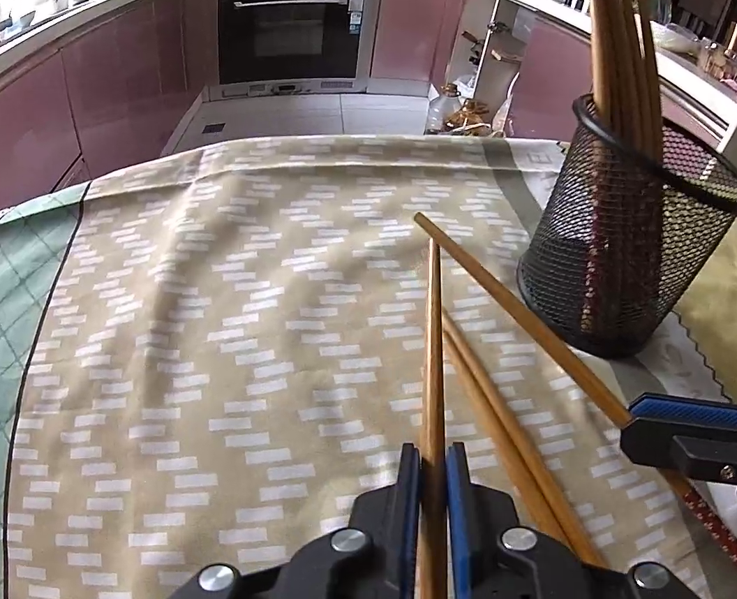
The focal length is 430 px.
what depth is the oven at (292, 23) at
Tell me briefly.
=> Maybe 187.7 centimetres.
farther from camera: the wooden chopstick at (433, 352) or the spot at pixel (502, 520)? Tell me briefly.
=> Probably the wooden chopstick at (433, 352).
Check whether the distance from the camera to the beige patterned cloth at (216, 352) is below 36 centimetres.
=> yes
